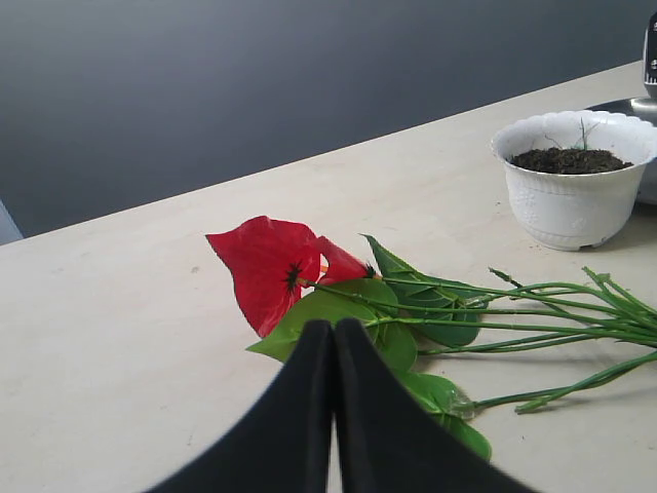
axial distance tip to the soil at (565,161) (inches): 14
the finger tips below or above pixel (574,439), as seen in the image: above
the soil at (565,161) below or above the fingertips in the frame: above
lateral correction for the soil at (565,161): right
